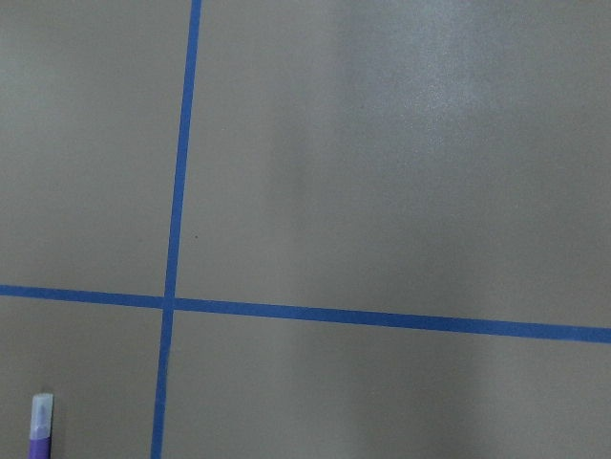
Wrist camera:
how far away is the spot at (417, 69) from the camera in this shot Answer: 34.4 centimeters
The spot at (392, 89) and the spot at (589, 123): distance? Answer: 14.2 centimeters
Give me the direct distance from the spot at (580, 404) to the spot at (583, 121). Answer: 19.4 centimeters
What is the depth value of the spot at (580, 404)? Answer: 29.4 centimeters
Would you say the spot at (541, 39) is behind the spot at (136, 270), depth-wise, from the camera's view? Answer: no
Please compute the straight-line distance between the spot at (136, 270) and the spot at (417, 69). Answer: 28.8 centimeters
